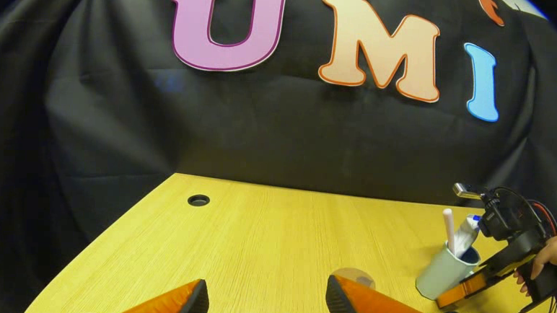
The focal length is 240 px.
Is the camera closer to the spot at pixel column 156, row 156 than to the spot at pixel column 241, row 49? Format: JSON
=> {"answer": false}
Please verify whether the lens is less than 420 millimeters from the spot at pixel column 130, row 262. Format: JSON
=> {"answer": true}
Estimate the extra distance from the camera to the spot at pixel column 74, row 216 compared with the spot at pixel column 446, row 77. (in millimetres) Format: JSON
=> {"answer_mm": 85}
